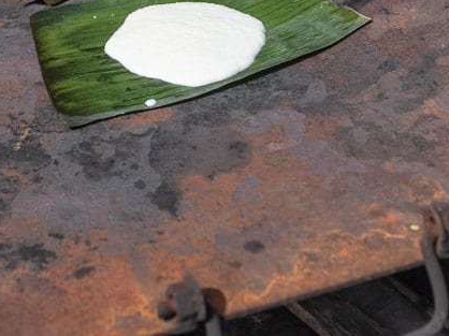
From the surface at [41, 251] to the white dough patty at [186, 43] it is 9.8 in.
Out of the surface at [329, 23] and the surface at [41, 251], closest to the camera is the surface at [41, 251].
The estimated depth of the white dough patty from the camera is 47.0 in.
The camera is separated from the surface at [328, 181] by 41.3 in.
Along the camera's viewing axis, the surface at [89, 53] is 47.2 in out.
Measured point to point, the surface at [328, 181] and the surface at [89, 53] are 9.7 in apart.
